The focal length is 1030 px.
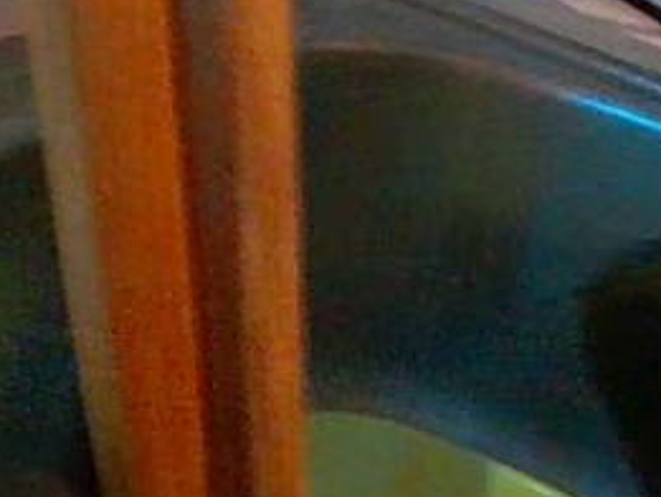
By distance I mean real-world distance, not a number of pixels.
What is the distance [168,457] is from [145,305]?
0.011 m

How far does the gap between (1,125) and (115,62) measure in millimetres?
196

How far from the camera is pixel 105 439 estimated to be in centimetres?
6.3

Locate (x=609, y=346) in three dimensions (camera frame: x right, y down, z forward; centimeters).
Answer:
(2.5, 0.9, 9.4)

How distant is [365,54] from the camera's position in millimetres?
356

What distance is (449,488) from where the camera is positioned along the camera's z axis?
321 millimetres

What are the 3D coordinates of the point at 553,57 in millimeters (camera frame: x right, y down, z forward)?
(83, -72, 380)

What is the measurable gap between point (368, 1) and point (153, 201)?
34.2 cm

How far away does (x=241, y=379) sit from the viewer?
0.205 feet

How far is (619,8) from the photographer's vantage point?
43.4 centimetres

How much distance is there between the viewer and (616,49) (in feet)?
1.371

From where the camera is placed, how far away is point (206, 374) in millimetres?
62

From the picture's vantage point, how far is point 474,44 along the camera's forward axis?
378mm

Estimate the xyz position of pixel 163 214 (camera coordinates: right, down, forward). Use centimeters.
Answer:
(-0.9, -0.2, 5.7)

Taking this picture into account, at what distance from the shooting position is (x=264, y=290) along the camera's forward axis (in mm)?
61
